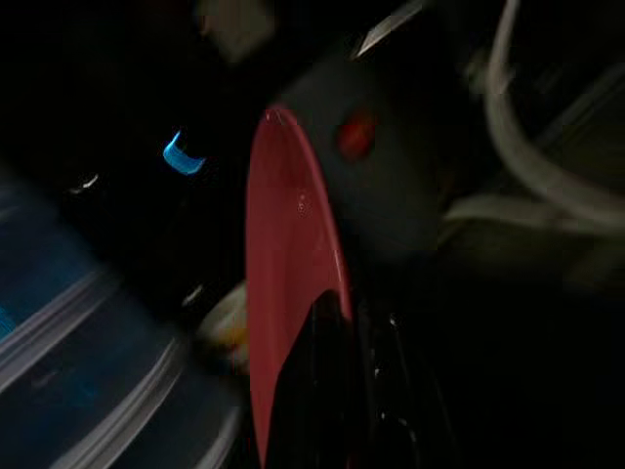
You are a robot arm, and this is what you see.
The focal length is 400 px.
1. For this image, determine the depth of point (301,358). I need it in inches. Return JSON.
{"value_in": 3.1}
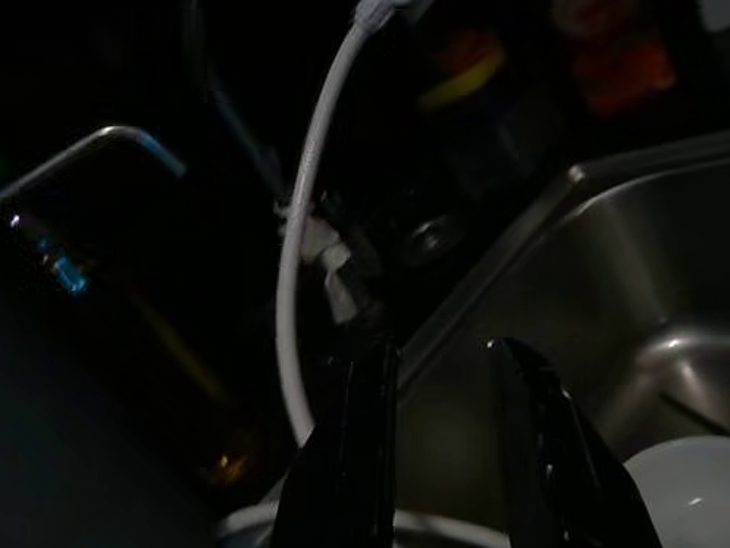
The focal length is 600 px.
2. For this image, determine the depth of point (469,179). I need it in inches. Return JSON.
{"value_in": 22.9}
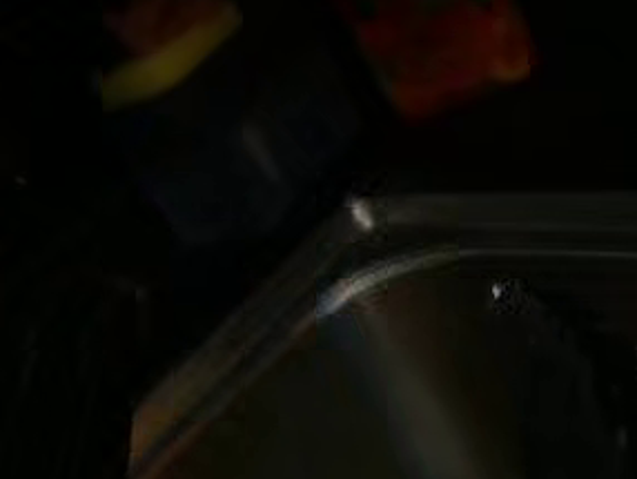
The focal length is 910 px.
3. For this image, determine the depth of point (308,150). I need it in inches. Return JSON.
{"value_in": 20.7}
